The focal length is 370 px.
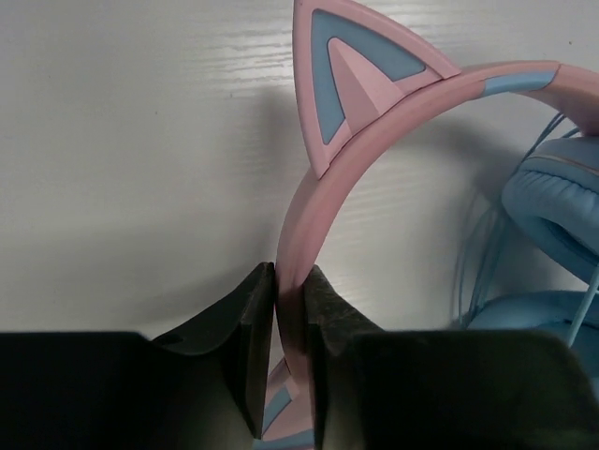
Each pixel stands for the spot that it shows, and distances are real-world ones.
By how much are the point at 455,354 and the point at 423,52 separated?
9.2 centimetres

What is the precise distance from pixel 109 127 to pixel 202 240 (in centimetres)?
5.8

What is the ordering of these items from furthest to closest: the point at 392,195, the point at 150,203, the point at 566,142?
the point at 392,195 > the point at 150,203 > the point at 566,142

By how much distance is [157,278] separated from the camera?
160 millimetres

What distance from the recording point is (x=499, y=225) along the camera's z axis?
0.619 ft

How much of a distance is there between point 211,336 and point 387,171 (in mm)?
122

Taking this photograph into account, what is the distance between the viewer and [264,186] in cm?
16.1

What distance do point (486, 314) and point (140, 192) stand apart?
174mm

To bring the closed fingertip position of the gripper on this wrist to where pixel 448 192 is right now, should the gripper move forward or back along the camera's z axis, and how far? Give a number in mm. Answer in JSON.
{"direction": "forward", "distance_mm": 30}

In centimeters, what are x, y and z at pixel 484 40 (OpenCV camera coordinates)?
(8.5, -8.8, 16.8)

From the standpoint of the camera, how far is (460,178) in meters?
0.18

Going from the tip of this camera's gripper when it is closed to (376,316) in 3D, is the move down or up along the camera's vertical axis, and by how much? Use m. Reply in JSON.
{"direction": "down", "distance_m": 0.027}

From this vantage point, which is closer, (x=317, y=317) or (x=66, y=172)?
(x=317, y=317)

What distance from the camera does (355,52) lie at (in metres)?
0.10

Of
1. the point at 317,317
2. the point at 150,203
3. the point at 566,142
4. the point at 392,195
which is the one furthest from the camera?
the point at 392,195

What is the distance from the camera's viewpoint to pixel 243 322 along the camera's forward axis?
0.09 meters

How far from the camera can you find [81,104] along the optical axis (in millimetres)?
141

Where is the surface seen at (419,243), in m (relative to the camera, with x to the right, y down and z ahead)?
(0.058, 0.006, 0.182)

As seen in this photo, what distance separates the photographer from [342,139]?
0.354ft

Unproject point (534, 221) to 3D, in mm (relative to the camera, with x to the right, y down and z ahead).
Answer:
(92, -3, 143)

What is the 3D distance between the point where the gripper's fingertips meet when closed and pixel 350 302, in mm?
47

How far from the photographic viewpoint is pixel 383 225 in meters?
0.18

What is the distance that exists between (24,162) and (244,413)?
130mm

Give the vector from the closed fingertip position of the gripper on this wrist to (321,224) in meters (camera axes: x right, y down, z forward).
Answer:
(0.012, -0.018, -0.035)

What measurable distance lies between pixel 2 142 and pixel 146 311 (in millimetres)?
86

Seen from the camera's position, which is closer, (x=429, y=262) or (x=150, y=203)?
(x=150, y=203)

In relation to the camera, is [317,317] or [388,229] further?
[388,229]
